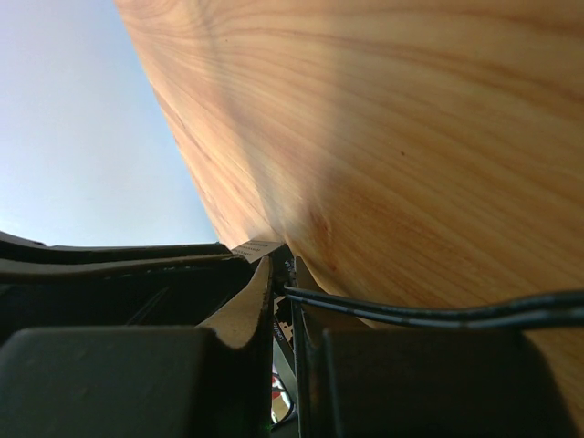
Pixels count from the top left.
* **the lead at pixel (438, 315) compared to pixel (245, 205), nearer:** the lead at pixel (438, 315)
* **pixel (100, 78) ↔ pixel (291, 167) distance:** 14.1 inches
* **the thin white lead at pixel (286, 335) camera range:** not in this picture
